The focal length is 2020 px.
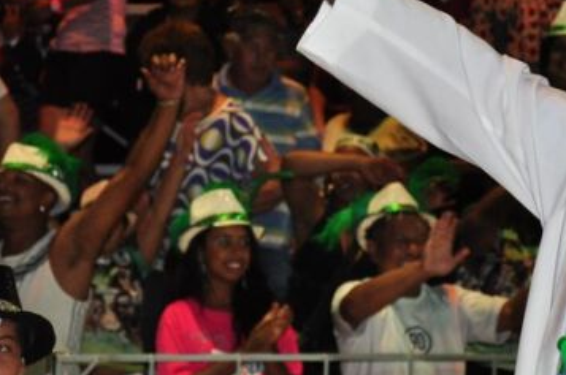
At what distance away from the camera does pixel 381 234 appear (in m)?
7.82

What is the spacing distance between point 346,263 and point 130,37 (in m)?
3.02

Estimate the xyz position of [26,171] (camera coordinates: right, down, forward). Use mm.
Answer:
(-952, -59, 7530)

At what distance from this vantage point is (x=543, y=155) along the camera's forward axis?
3.85m

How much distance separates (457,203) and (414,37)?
16.8 ft

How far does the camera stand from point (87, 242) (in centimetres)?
708

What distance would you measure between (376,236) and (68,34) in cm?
317

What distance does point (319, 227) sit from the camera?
860 centimetres

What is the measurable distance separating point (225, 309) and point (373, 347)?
56cm

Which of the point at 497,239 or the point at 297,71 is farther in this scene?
the point at 297,71

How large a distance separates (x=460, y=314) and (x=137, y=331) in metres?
1.25

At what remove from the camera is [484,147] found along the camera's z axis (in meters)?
3.90

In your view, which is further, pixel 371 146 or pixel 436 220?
pixel 371 146

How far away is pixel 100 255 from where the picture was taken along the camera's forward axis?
25.6ft

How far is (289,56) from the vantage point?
386 inches

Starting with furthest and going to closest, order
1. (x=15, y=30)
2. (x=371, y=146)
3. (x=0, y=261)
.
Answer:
(x=15, y=30), (x=371, y=146), (x=0, y=261)

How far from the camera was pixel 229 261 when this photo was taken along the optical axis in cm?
745

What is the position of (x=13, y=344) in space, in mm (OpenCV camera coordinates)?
(-732, 426, 5537)

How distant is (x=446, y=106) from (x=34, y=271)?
3593mm

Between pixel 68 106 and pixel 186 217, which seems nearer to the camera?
pixel 186 217

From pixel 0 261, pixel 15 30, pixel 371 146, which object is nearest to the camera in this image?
pixel 0 261

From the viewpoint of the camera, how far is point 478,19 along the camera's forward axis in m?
9.84

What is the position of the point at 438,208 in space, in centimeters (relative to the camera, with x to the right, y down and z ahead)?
(68, 9, 882)
